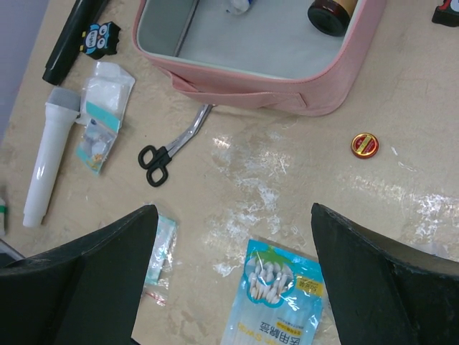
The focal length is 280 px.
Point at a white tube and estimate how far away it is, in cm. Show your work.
Location: (50, 159)
Opposite edges: (38, 226), (66, 89)
Apparent span = √((66 - 38)² + (226 - 89)²) = 140 px
Physical span ≈ 23.1 cm
Depth = focal length × physical span / apparent span = 280 × 23.1 / 140 = 46.2 cm
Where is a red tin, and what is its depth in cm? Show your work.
Location: (364, 144)
Opposite edges: (364, 133), (364, 158)
Apparent span = 158 - 133 = 25 px
Physical span ≈ 2.6 cm
Depth = focal length × physical span / apparent span = 280 × 2.6 / 25 = 29.1 cm
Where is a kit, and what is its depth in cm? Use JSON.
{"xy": [265, 79], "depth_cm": 25.5}
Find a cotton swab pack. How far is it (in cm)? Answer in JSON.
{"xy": [276, 294], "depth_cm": 29.2}
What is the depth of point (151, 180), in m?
0.39
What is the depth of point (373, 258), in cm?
8.2
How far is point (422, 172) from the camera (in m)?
0.27
